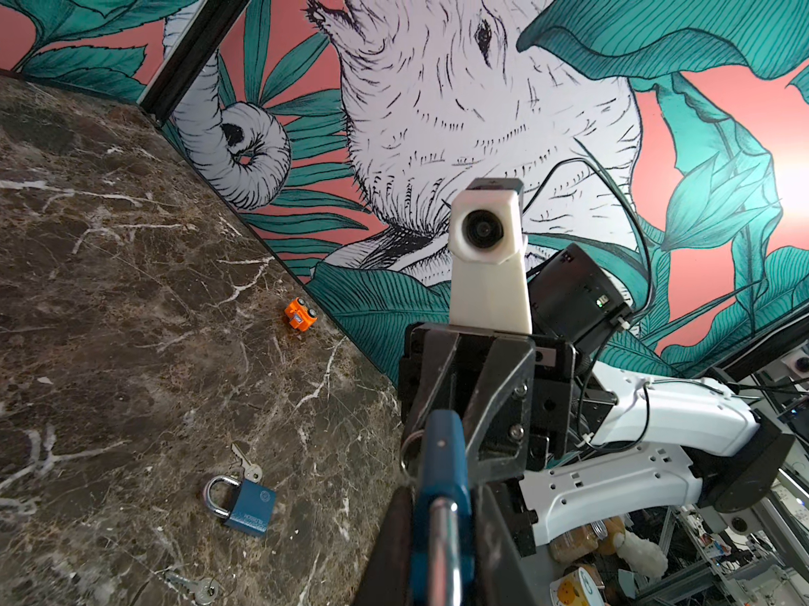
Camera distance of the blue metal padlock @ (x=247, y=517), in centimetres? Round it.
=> 31 centimetres from the camera.
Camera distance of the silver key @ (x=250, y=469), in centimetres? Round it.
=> 35 centimetres from the camera.
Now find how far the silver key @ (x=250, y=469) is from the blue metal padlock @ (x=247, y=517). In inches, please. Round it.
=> Close to 2 inches.
